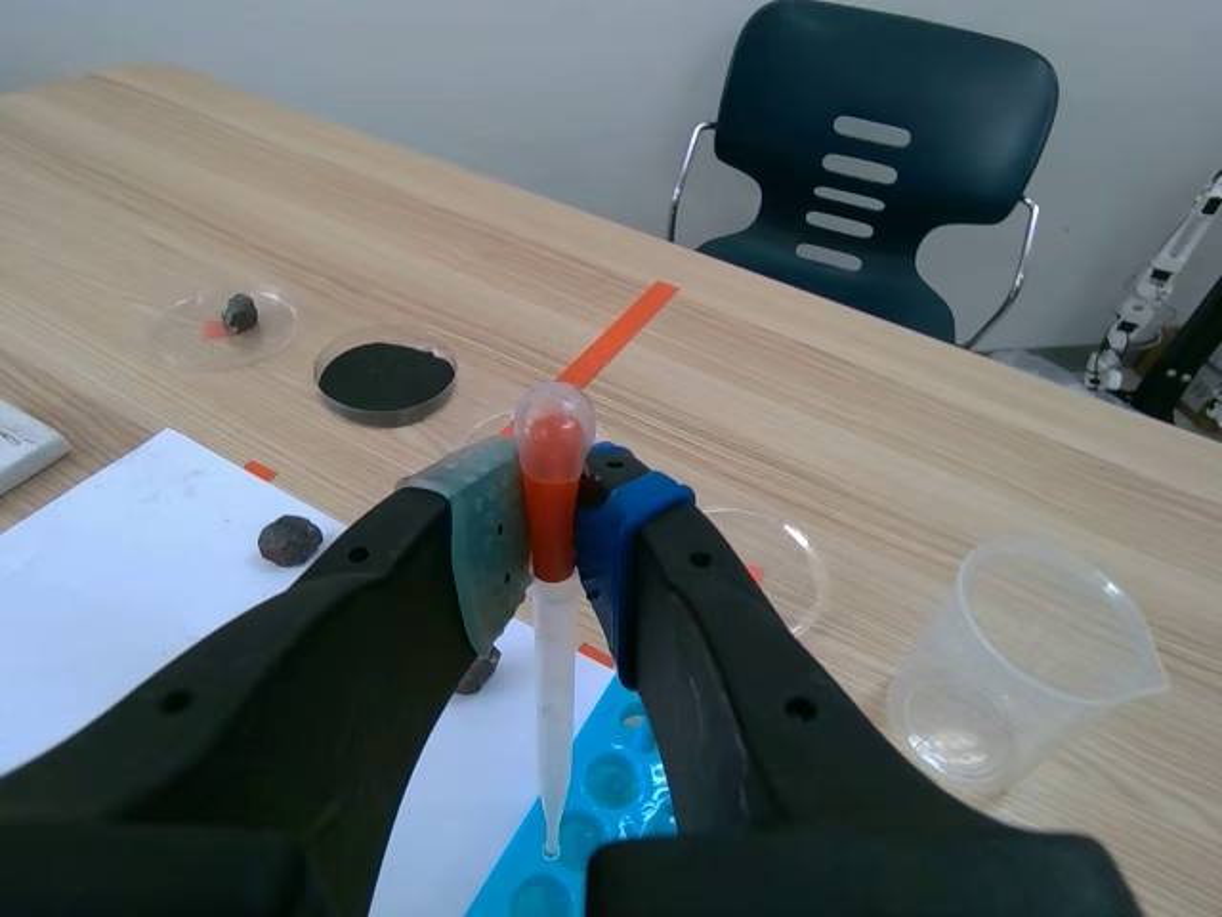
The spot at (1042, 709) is 8 centimeters above the table.
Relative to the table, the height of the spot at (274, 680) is 26 centimeters.
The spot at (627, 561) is 25 centimeters above the table.
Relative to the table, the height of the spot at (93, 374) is 0 centimeters.
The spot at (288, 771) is 25 centimeters above the table.
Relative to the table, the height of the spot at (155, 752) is 26 centimeters.
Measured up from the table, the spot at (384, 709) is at 24 centimeters.
